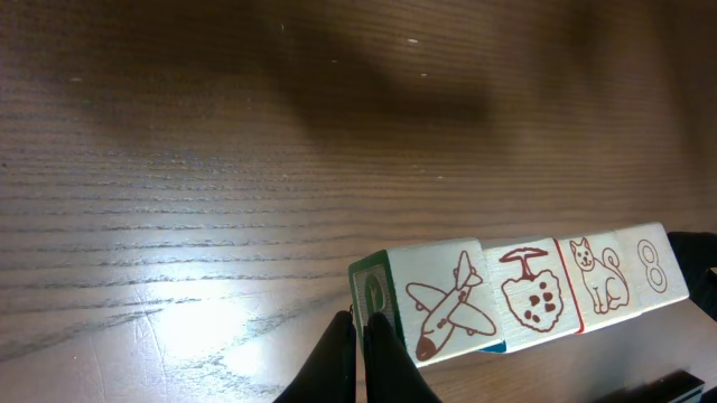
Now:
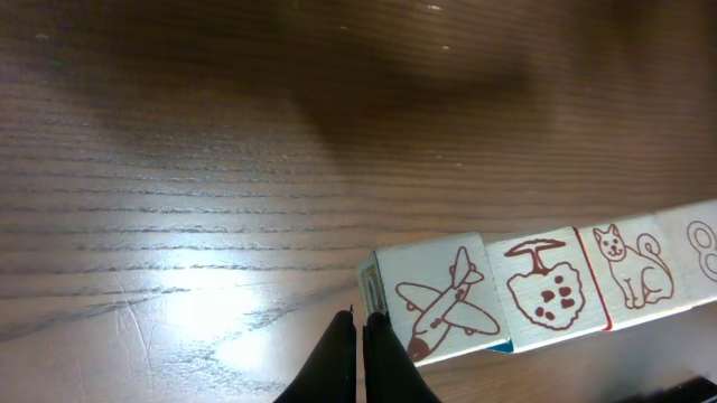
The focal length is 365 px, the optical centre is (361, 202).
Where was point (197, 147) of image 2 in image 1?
[207, 169]
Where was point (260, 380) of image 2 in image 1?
[265, 383]
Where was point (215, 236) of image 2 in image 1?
[223, 249]
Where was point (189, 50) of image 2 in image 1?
[200, 86]
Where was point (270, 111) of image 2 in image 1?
[271, 136]
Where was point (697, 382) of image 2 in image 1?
[678, 375]
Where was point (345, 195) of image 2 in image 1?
[339, 208]
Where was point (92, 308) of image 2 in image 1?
[112, 319]
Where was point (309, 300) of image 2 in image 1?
[310, 306]
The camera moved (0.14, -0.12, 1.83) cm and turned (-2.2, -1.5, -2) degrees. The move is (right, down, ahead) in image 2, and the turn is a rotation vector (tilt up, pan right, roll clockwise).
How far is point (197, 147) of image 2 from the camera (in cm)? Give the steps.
In image 1: (207, 169)
Lens distortion: small
Without the rotation = (207, 169) rotated by (2.2, 1.5, 2) degrees = (219, 150)
Parallax in x = 219 − 197 = 22 px
Pixels from centre = 219 − 361 = -142 px
Depth = (focal length × move right − pixels from centre × move ahead) ÷ parallax = (365 × 0.14 − (-142) × 1.83) ÷ 22 = (51.1 − (-259.86)) ÷ 22 = 310.96 ÷ 22 = 14.1 cm
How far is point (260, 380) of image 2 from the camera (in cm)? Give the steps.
In image 1: (265, 383)
Lens distortion: small
Without the rotation = (265, 383) rotated by (2.2, 1.5, 2) degrees = (271, 362)
Parallax in y = 362 − 380 = -18 px
Pixels from centre = 362 − 202 = 160 px
Depth = (focal length × move down − pixels from centre × move ahead) ÷ parallax = (365 × (-0.12) − 160 × 1.83) ÷ (-18) = (-43.8 − 292.8) ÷ (-18) = -336.6 ÷ (-18) = 18.7 cm
